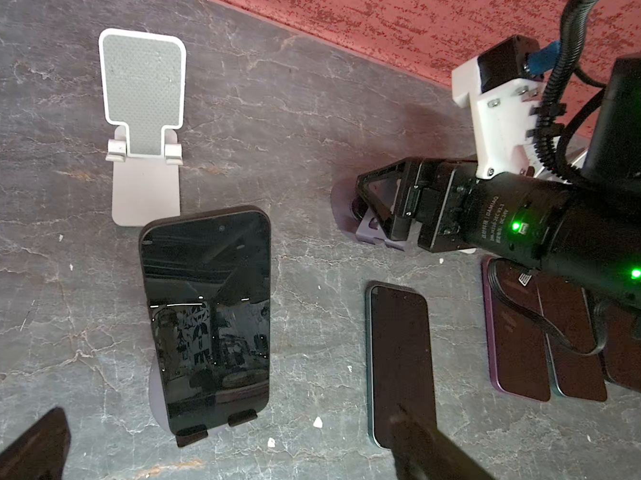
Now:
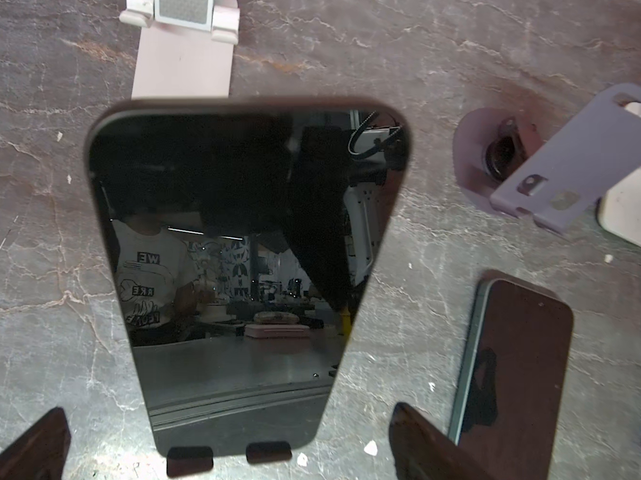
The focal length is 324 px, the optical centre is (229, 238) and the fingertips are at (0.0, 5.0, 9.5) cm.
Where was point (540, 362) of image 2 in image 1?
[414, 337]
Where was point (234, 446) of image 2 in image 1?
[219, 421]
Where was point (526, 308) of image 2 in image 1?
[396, 302]
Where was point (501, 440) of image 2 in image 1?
[402, 397]
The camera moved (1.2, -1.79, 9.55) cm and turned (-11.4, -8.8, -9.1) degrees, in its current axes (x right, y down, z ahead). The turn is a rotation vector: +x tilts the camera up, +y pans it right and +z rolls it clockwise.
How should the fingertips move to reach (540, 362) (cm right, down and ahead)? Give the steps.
Same point in image 1: (414, 337)
Lens distortion: small
Without the rotation = (414, 337) rotated by (11.4, 8.8, 9.1) degrees = (460, 309)
Disparity in x = 460 − 540 = -80 px
Pixels from centre = 460 − 229 = 231 px
Depth = (focal length × move right − pixels from centre × move ahead) / disparity = (324 × 1.2 − 231 × 9.55) / (-80) = (388.8 − 2206.05) / (-80) = -1817.25 / (-80) = 22.7 cm
Right of the camera ≈ 21.9 cm
Down from the camera ≈ 8.3 cm
From the fingertips = (right, down, depth) − fingertips = (21.9, 8.3, 22.7) − (0.0, 5.0, 9.5) = (21.9, 3.3, 13.2) cm
Between the fingers? no
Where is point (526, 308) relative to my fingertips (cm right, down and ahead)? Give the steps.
Same point in image 1: (396, 302)
Lens distortion: small
Without the rotation = (396, 302) rotated by (11.4, 8.8, 9.1) degrees = (450, 271)
Disparity in x = 450 − 526 = -76 px
Pixels from centre = 450 − 229 = 221 px
Depth = (focal length × move right − pixels from centre × move ahead) / disparity = (324 × 1.2 − 221 × 9.55) / (-76) = (388.8 − 2110.55) / (-76) = -1721.75 / (-76) = 22.7 cm
Right of the camera ≈ 20.9 cm
Down from the camera ≈ 4.6 cm
From the fingertips = (right, down, depth) − fingertips = (20.9, 4.6, 22.7) − (0.0, 5.0, 9.5) = (20.9, -0.4, 13.2) cm
Between the fingers? no
